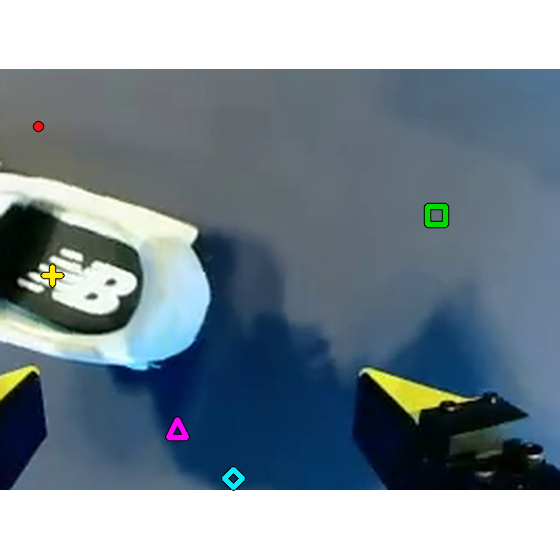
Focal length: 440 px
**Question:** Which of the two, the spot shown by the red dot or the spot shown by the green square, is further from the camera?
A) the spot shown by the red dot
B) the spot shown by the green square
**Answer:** B

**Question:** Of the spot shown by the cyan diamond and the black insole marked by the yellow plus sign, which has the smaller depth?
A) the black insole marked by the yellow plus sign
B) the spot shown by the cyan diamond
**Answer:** A

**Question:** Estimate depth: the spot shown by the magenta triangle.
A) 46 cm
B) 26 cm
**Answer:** B

